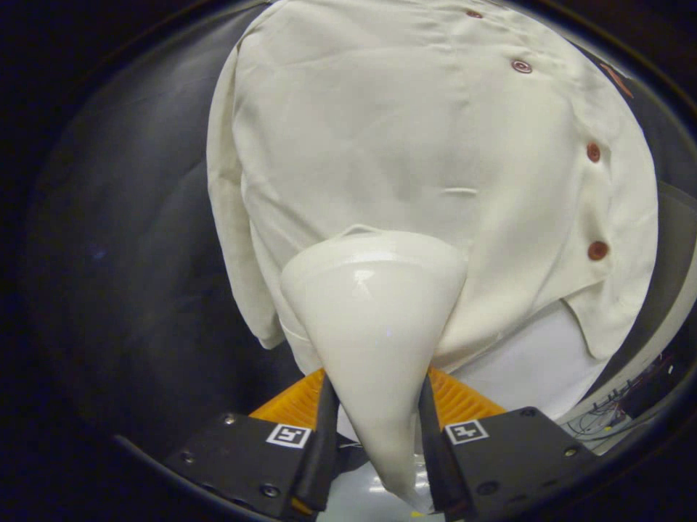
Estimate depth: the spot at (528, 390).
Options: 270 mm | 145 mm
145 mm
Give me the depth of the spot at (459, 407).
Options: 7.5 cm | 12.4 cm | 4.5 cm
7.5 cm
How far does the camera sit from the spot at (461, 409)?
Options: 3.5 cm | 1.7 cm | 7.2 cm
7.2 cm
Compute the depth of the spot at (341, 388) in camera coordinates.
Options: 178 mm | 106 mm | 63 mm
106 mm
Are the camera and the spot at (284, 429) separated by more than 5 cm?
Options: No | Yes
Yes
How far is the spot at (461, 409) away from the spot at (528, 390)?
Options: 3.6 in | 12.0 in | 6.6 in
6.6 in
